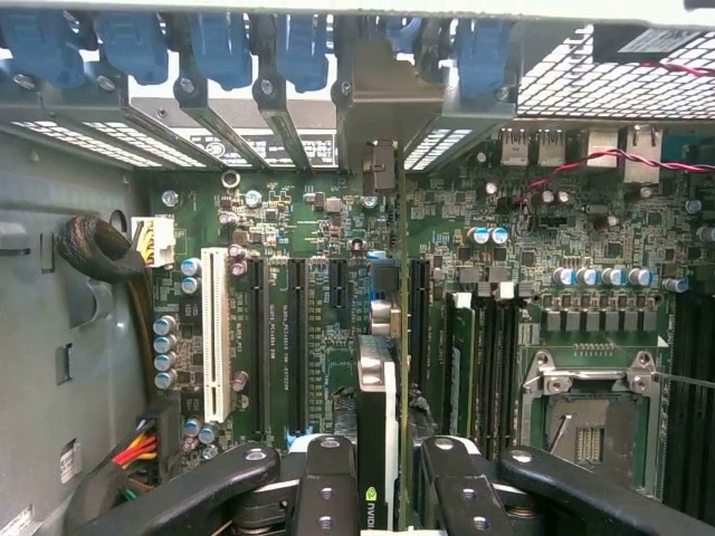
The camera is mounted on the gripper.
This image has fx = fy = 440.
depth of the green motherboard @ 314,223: 0.22 m
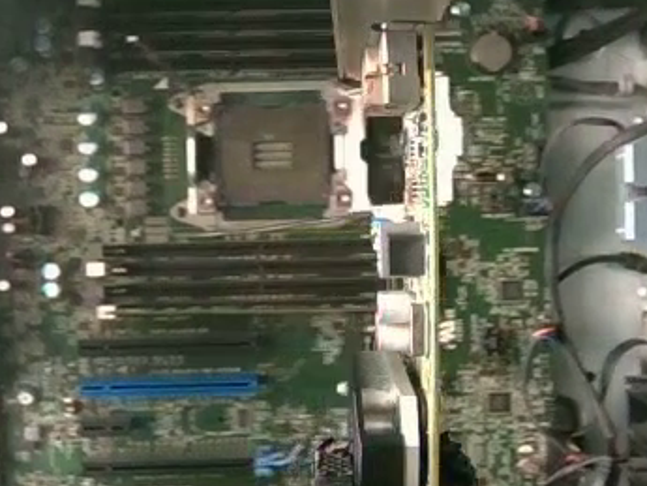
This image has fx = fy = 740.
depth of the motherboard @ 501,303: 0.38 m
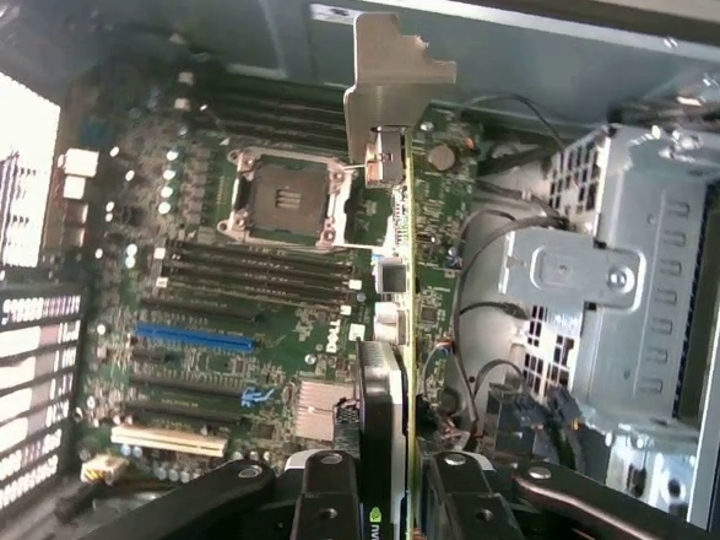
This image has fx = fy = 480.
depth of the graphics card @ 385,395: 0.13 m
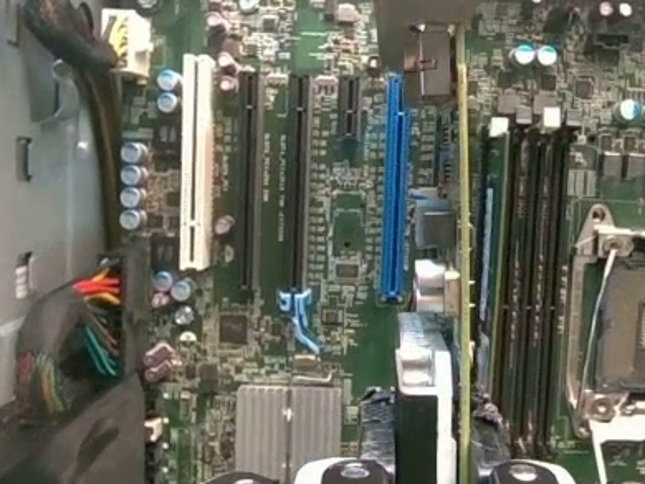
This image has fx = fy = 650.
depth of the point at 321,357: 0.28 m
